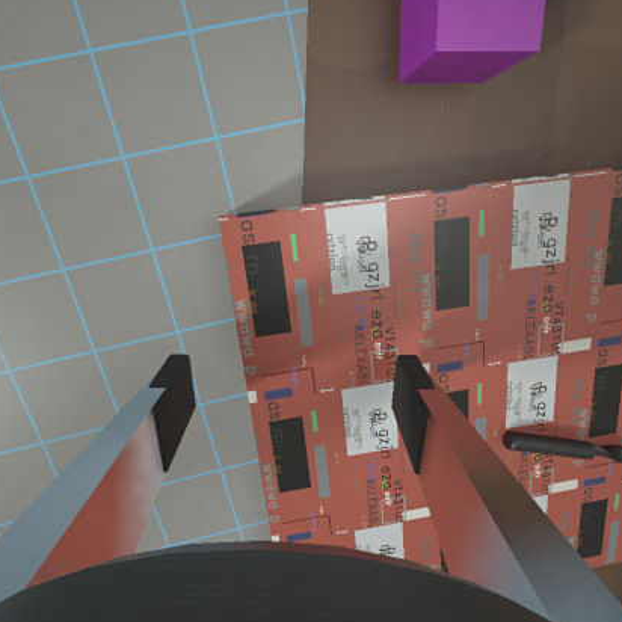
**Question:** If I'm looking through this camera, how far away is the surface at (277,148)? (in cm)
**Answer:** 12.8 cm.

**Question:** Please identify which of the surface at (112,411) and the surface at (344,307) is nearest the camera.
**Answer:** The surface at (344,307).

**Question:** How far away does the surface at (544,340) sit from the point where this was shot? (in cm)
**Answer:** 13.7 cm.

